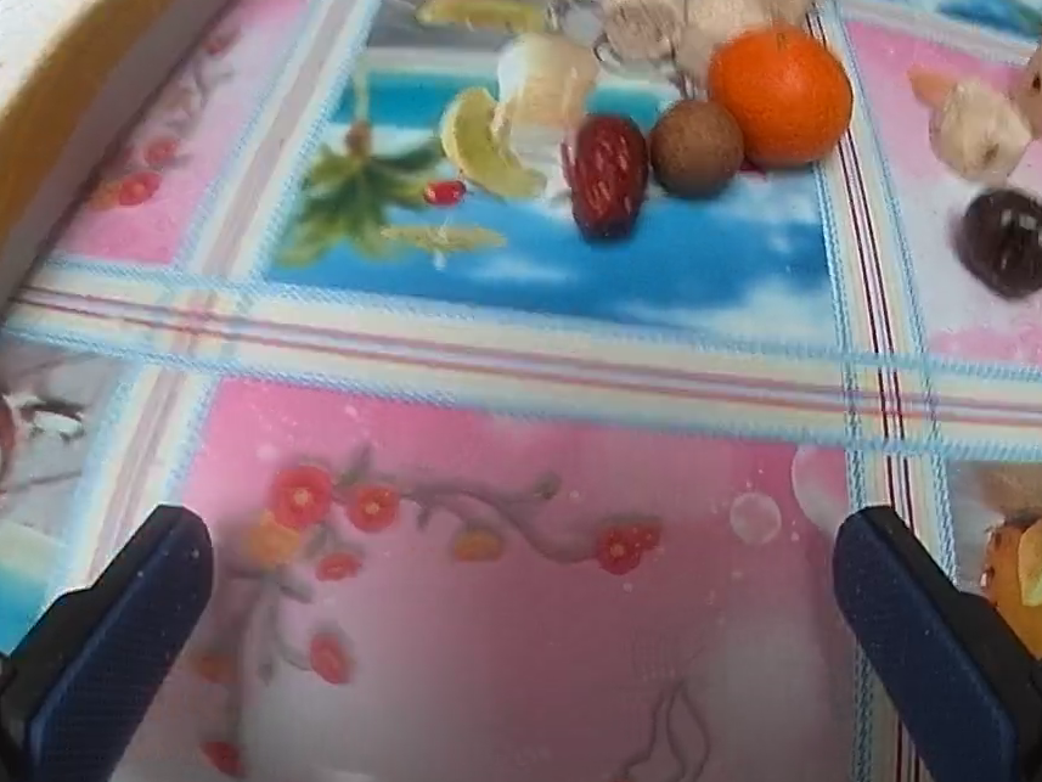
Input: State whether the dark plum lies to the right or left of the brown round fruit at 698,148 as seen in the image.
Output: right
Input: Given the location of the red date at 609,176, what camera-frame translation (left/right, up/down, forward/back) would bring the dark plum at 1010,243 to it?
Output: 94 millimetres left, then 12 millimetres up, then 7 millimetres forward
Input: Does the red date measure under 40 millimetres across?
Output: yes
